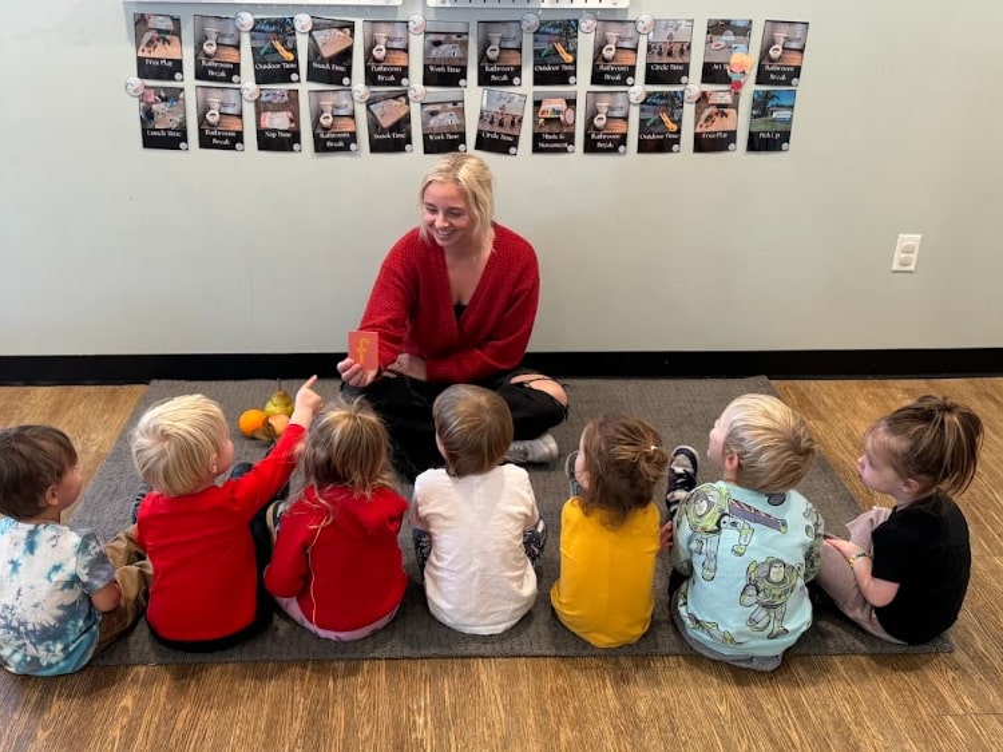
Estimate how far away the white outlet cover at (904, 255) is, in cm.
287.9
